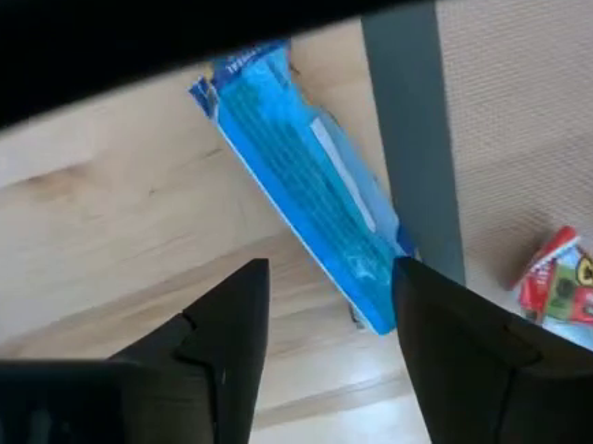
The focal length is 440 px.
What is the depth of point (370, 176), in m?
0.16
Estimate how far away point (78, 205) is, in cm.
16.2
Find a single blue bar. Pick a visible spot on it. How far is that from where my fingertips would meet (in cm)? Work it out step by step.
Where the fingertips would meet: at (335, 280), depth ≈ 11.0 cm
Single blue bar: at (305, 191), depth ≈ 14.4 cm
Forward = object depth - fingertip depth = 14.4 - 11.0 = 3.4 cm
Right of the fingertips ≈ -0.7 cm
Down from the fingertips ≈ -2.3 cm
Distance = √(forward² + right² + down²) = √(3.4² + (-0.7)² + (-2.3)²) = 4.2 cm
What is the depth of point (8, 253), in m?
0.17
